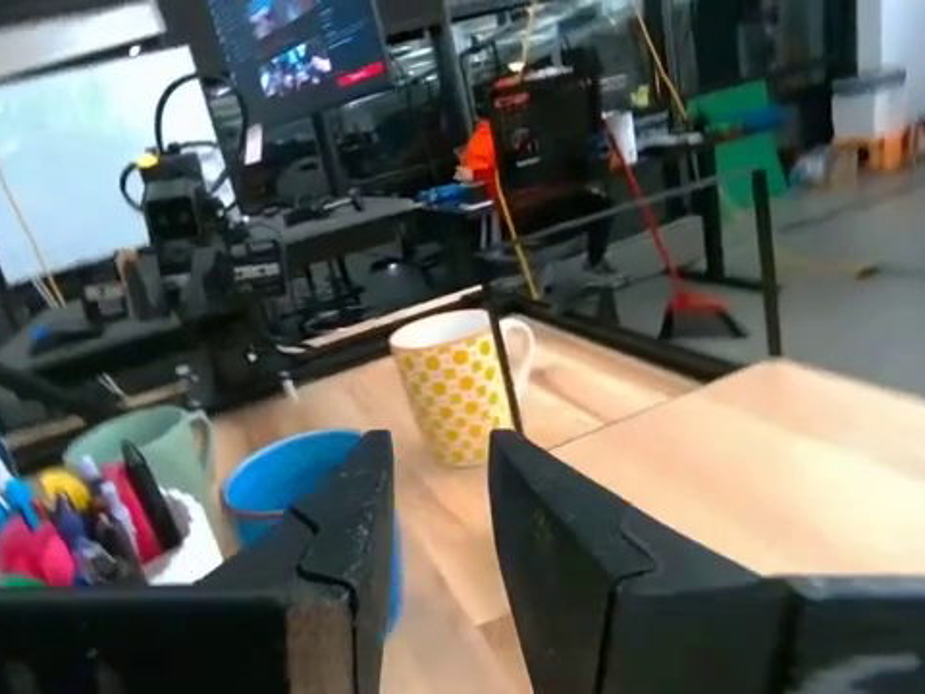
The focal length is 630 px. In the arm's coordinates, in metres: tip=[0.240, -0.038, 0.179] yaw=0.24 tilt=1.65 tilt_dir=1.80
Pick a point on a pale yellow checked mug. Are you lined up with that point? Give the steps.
Pale yellow checked mug: pixel (442, 346)
Where the gripper would land if lowered straight down: below the picture
Gap right in the picture ≈ 0.008 m
Gap up in the picture ≈ 0.331 m
Picture right, in the arm's axes = (cos(yaw), sin(yaw)) = (cos(0.24), sin(0.24)) = (0.971, 0.238)
Picture up, in the arm's axes = (-sin(yaw), cos(yaw)) = (-0.238, 0.971)
Move = gap right * picture right + gap up * picture up = 0.008 * (0.971, 0.238) + 0.331 * (-0.238, 0.971) = (-0.071, 0.323) m
New position = tip + move = (0.240, -0.038) + (-0.071, 0.323) = (0.169, 0.285) m
Length of the move = sqrt((-0.071)^2 + 0.323^2) = 0.331 m
Lined up (within 0.02 m)? 0.331 >= 0.02, so no
